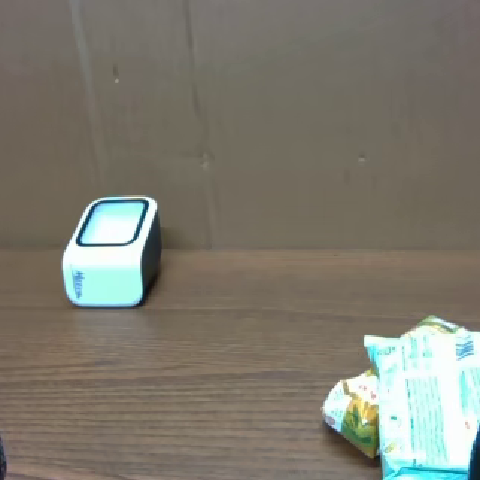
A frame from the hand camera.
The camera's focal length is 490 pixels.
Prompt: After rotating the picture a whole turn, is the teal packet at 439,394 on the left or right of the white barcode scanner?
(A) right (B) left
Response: (A)

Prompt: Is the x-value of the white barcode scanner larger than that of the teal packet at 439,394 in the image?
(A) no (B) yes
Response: (A)

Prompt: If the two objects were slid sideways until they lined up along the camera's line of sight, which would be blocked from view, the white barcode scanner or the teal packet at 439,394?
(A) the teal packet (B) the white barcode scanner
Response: (B)

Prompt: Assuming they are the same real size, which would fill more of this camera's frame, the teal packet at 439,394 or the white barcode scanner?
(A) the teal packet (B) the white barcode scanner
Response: (A)

